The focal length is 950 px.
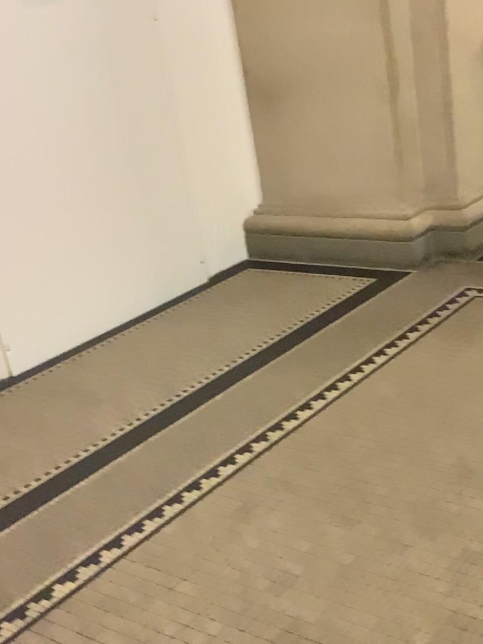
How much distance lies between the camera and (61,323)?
411cm

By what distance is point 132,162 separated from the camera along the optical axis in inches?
171

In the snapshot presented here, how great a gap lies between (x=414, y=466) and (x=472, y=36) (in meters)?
2.53

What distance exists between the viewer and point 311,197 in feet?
15.4

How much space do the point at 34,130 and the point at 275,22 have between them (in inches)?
51.9

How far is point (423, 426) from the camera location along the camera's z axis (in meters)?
2.88

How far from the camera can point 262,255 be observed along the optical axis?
488cm

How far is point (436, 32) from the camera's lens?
13.9 ft

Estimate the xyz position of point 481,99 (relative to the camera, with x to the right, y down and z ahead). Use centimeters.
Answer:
(115, -106, 452)

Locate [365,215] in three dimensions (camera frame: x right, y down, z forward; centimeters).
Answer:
(59, -51, 455)

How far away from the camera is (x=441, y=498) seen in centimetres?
248

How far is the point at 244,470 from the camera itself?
280 cm

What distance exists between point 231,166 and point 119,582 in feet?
9.48

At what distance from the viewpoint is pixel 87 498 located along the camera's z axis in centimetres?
282

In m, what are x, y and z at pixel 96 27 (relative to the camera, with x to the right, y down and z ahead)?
(-0.60, -1.23, 4.11)

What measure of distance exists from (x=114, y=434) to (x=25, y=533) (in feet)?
1.91
